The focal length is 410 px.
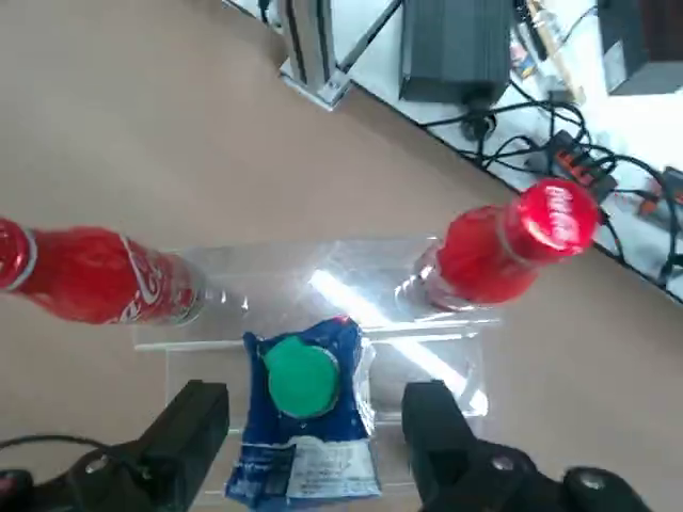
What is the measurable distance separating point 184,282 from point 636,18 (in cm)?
55.2

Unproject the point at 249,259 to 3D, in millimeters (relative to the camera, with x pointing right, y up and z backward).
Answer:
(-74, 1, -321)

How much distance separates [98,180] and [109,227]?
2.41 inches

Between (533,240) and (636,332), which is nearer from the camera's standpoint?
(533,240)

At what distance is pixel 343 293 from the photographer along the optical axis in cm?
32.0

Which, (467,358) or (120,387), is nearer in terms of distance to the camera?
(467,358)

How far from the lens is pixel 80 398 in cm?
46.0

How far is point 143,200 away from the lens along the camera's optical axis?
49.3 centimetres

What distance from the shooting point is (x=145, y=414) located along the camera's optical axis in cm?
45.6

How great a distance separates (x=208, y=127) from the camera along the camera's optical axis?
0.504 meters

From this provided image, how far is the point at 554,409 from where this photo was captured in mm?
448

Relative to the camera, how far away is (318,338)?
0.639ft

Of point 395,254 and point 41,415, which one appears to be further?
point 41,415

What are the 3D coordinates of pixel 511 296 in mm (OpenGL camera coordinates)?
(80, -17, -197)

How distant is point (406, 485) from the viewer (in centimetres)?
43.9

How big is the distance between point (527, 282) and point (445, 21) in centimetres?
39.1

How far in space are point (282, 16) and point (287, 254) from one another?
0.241m

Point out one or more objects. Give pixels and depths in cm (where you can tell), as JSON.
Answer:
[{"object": "milk carton", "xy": [305, 431], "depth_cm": 17.8}, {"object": "clear display stand", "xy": [267, 267]}]
